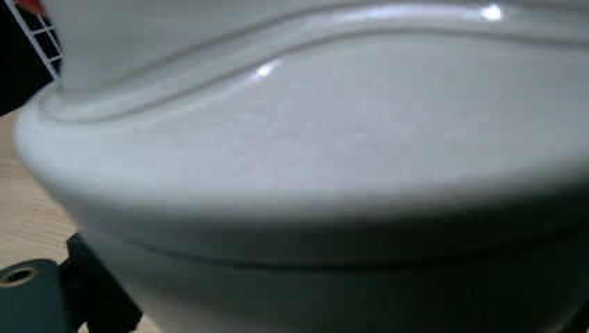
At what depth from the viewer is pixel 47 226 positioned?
9.29 inches

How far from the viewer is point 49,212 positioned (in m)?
0.250
